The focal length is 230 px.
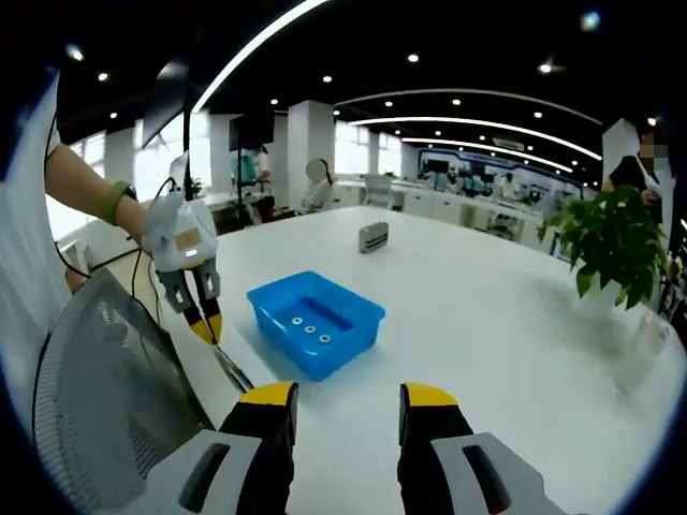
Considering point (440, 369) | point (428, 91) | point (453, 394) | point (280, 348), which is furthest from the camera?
point (428, 91)

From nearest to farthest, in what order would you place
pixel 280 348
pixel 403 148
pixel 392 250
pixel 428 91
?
pixel 280 348, pixel 392 250, pixel 428 91, pixel 403 148

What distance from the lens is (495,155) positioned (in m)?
4.365

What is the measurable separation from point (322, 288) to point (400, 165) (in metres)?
6.772

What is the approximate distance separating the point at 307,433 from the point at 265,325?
162mm

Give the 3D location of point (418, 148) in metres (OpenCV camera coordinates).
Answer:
(2.154, -3.813, 5.809)

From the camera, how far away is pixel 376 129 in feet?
17.701

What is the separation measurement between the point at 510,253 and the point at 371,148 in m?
5.965

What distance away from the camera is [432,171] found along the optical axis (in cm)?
511.6

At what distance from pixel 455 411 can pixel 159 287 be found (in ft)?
1.973

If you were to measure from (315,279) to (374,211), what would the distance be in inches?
35.62

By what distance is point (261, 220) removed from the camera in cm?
247.9

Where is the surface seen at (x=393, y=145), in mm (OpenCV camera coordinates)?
(1395, -3859, 5837)

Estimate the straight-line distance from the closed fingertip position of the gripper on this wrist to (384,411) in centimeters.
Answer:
12.0

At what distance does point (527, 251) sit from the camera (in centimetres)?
73.7

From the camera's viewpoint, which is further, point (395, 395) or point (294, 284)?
point (294, 284)

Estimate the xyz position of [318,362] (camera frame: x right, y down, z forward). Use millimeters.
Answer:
(-29, 89, 219)

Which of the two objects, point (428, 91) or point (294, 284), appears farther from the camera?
point (428, 91)

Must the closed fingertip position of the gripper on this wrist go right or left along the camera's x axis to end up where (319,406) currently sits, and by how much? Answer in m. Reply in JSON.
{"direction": "left", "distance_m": 0.033}

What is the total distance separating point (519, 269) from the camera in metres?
0.555

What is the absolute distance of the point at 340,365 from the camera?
0.258 m

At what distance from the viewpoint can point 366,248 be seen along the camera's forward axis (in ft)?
1.982

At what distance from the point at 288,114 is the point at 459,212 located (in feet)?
12.700

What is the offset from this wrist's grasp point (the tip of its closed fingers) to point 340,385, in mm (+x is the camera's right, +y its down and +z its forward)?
(-10, 64, 112)

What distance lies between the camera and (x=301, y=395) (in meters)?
0.223

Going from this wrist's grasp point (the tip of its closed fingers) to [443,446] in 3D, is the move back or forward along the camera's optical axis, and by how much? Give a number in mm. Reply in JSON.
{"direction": "back", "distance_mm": 76}
